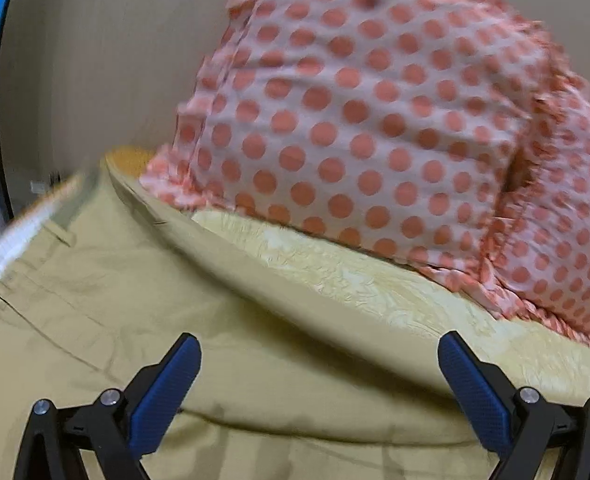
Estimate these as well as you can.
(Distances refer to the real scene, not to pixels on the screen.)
how far is it point (540, 141) to point (207, 356)
20.8 inches

I want the one farther from the camera, point (110, 66) or point (540, 141).
Point (110, 66)

Camera-to-point (168, 240) range?
10.6 inches

What's the z-distance of point (207, 356) from the camera?
6.8 inches

Point (449, 142) further away than point (172, 53)? Reply YES or NO.
NO

Tell me how far it is between point (110, 66) and point (449, 142).
22.9 inches

How far away from the viewer does point (411, 72) sit?
10.6 inches

How far do you reckon point (168, 240) is from point (411, 72)?
12.6 inches

